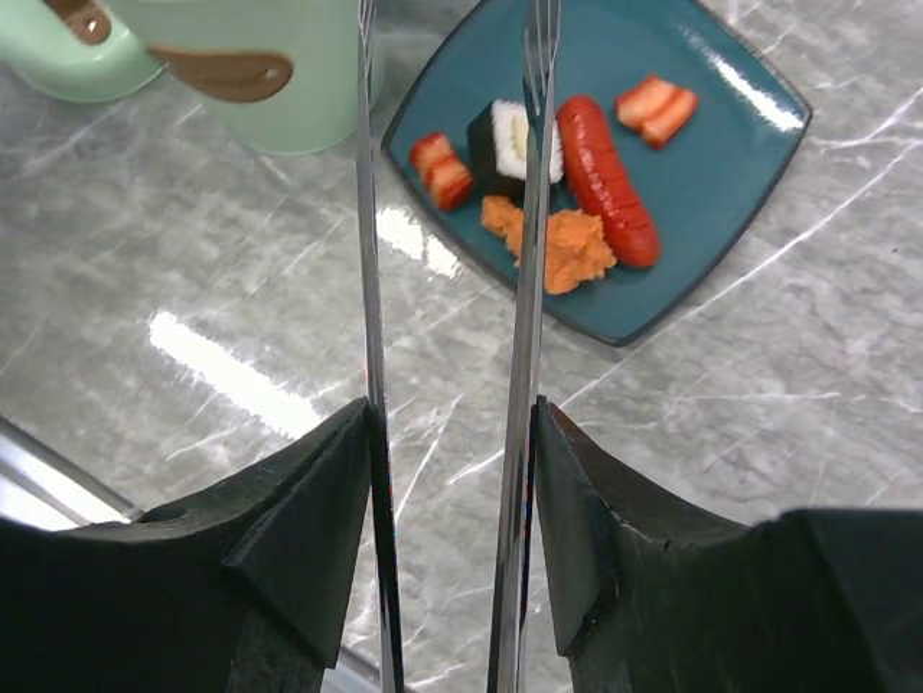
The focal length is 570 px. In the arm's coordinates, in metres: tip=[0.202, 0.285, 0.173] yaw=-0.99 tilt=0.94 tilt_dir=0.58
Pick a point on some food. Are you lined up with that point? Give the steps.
Food: at (597, 179)
Where the gripper would land if lowered vertically: (467, 395)
Offset right in the picture ≈ 0.066 m
Offset up in the picture ≈ 0.108 m
Picture right, in the arm's axes = (cos(yaw), sin(yaw)) = (cos(-0.99), sin(-0.99)) = (0.549, -0.836)
Picture up, in the arm's axes = (-sin(yaw), cos(yaw)) = (0.836, 0.549)
Move = offset right × picture right + offset up × picture up = 0.066 × (0.549, -0.836) + 0.108 × (0.836, 0.549) = (0.127, 0.004) m
New position = tip + move = (0.202, 0.285) + (0.127, 0.004) = (0.329, 0.289) m
Length of the move = √(0.127² + 0.004²) = 0.127 m
Lined up (within 0.02 m)? 0.127 ≥ 0.02, so no
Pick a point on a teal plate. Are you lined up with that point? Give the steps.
Teal plate: at (707, 184)
Where the gripper would land if lowered vertically: (467, 395)
Offset right in the picture ≈ 0.130 m
Offset up in the picture ≈ 0.113 m
Picture right, in the arm's axes = (cos(yaw), sin(yaw)) = (cos(-0.99), sin(-0.99)) = (0.549, -0.836)
Picture up, in the arm's axes = (-sin(yaw), cos(yaw)) = (0.836, 0.549)
Move = offset right × picture right + offset up × picture up = 0.130 × (0.549, -0.836) + 0.113 × (0.836, 0.549) = (0.166, -0.047) m
New position = tip + move = (0.202, 0.285) + (0.166, -0.047) = (0.368, 0.238) m
Length of the move = √(0.166² + (-0.047)²) = 0.173 m
Lined up (within 0.02 m)? 0.173 ≥ 0.02, so no
